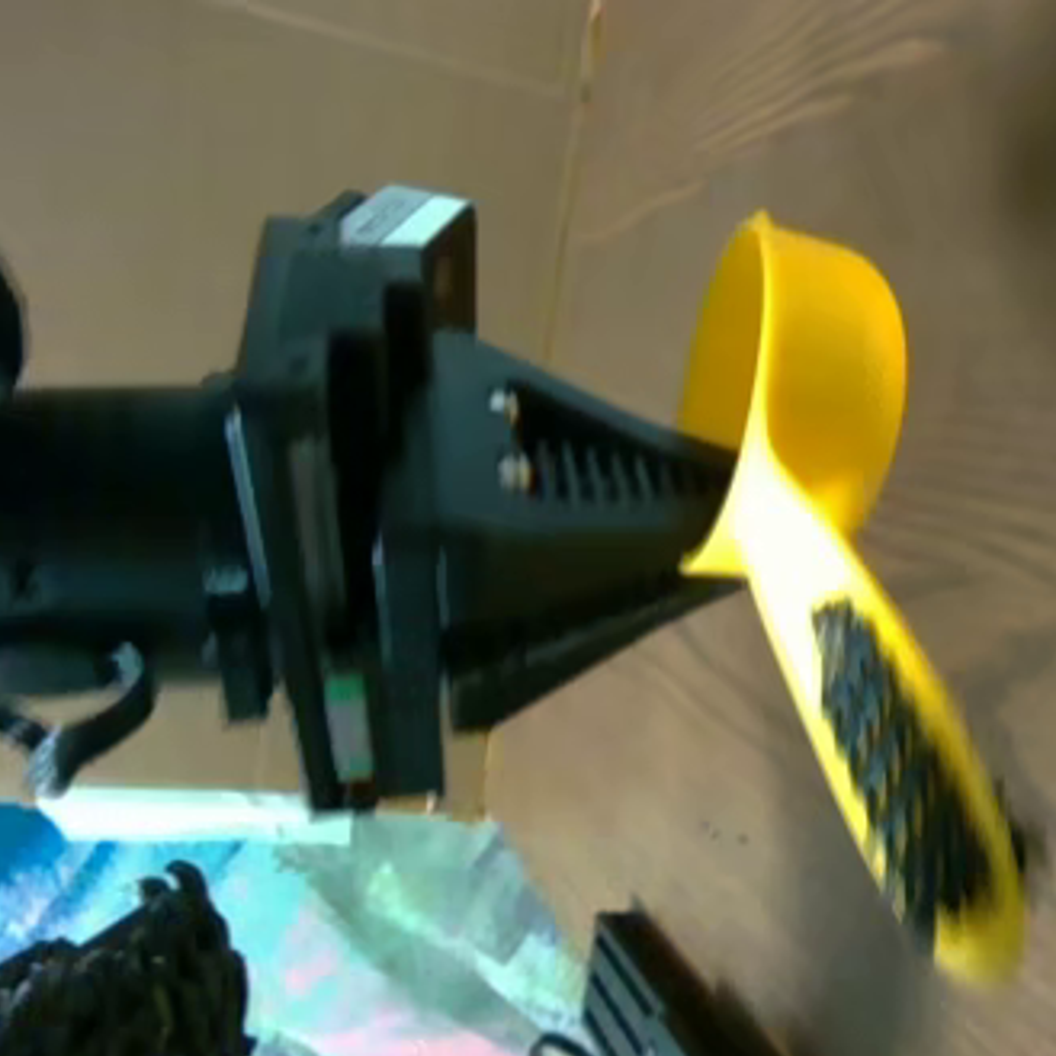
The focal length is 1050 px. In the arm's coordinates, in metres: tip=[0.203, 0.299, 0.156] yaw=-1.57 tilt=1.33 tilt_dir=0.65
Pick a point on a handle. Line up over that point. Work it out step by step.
Handle: at (893, 739)
Going straight down, the gripper lands: right of the image
Error right in the image: about 0.009 m (as if seen from straight overhead; perspective puts the point's pixel left of the landing spot)
Error up in the image: about 0.020 m
Image right, in the arm's axes = (cos(yaw), sin(yaw)) = (cos(-1.57), sin(-1.57)) = (0.001, -1.000)
Image up, in the arm's axes = (-sin(yaw), cos(yaw)) = (1.000, 0.001)
Move = error right * image right + error up * image up = 0.009 * (0.001, -1.000) + 0.020 * (1.000, 0.001) = (0.020, -0.009) m
Target = tip + move = (0.203, 0.299) + (0.020, -0.009) = (0.223, 0.290) m
Distance to move = sqrt(0.020^2 + (-0.009)^2) = 0.022 m
Lined up before moving (within 0.02 m)? 0.022 >= 0.02, so no
